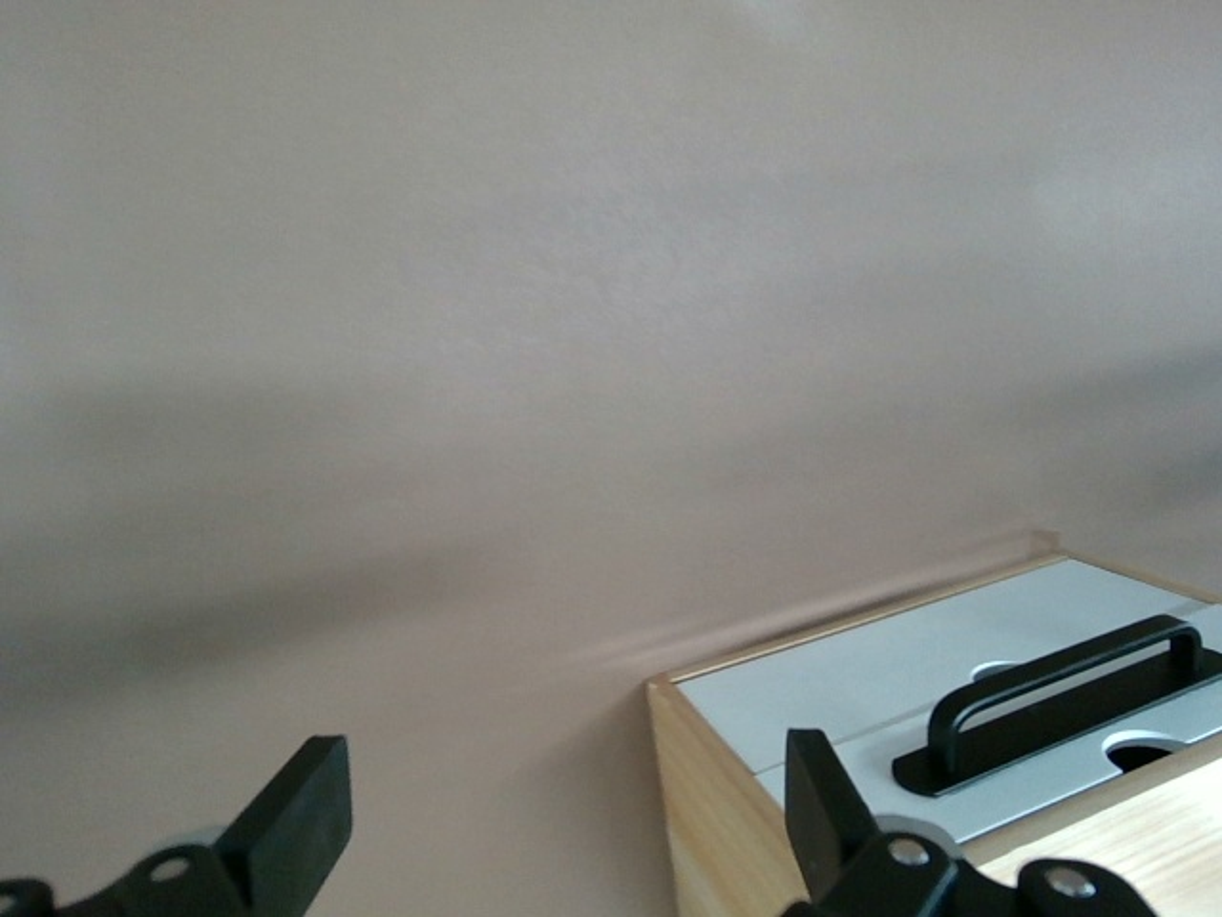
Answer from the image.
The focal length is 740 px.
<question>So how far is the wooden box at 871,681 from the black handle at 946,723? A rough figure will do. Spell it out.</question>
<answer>three inches</answer>
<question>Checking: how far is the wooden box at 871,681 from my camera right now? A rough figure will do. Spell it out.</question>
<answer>seventeen inches</answer>
